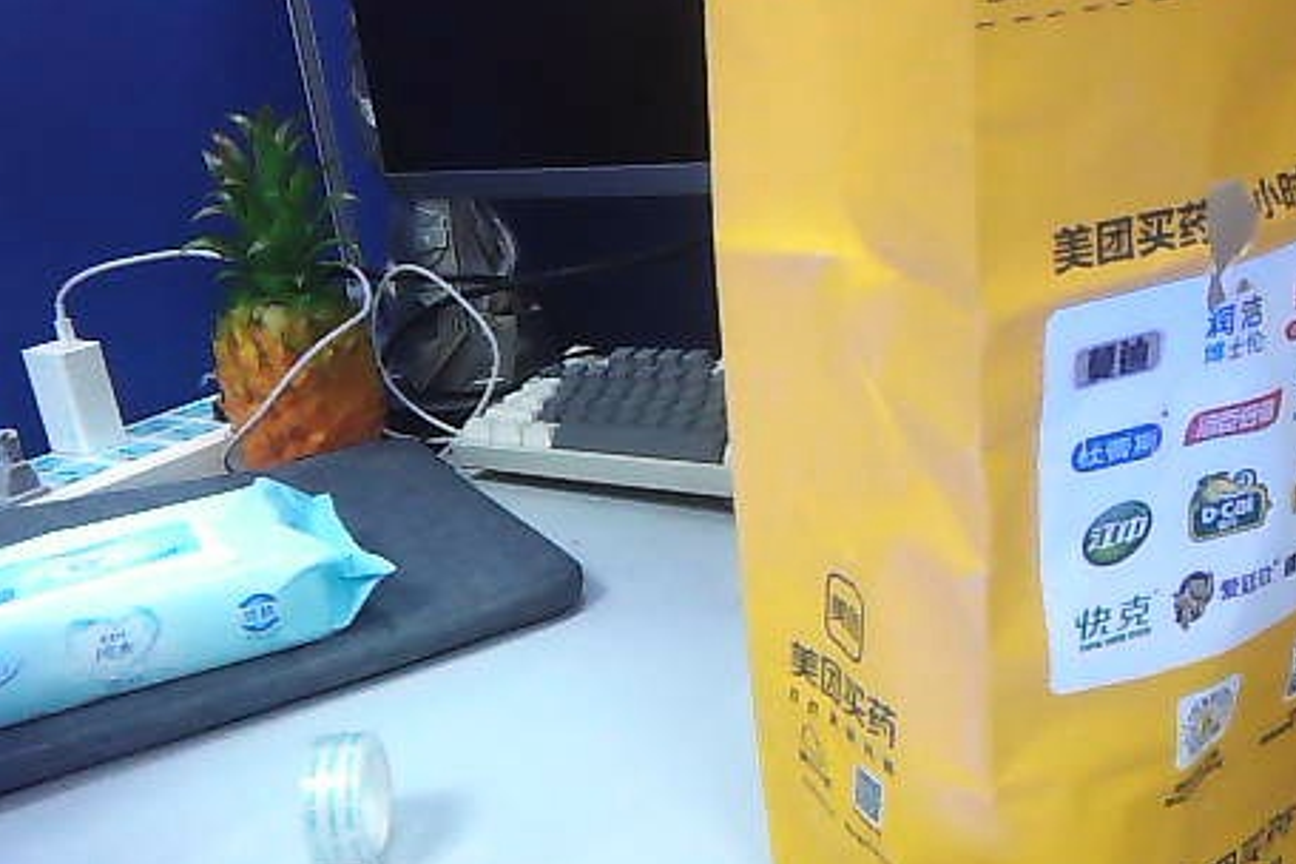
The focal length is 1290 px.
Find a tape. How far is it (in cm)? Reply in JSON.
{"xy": [345, 788], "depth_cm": 43.0}
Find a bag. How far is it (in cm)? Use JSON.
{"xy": [1072, 154], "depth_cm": 23.4}
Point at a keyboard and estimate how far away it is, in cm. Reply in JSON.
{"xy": [638, 416], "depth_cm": 76.0}
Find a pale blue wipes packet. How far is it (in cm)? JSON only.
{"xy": [61, 618], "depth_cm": 51.6}
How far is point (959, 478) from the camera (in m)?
0.263
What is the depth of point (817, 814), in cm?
35.4
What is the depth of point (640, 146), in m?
0.687
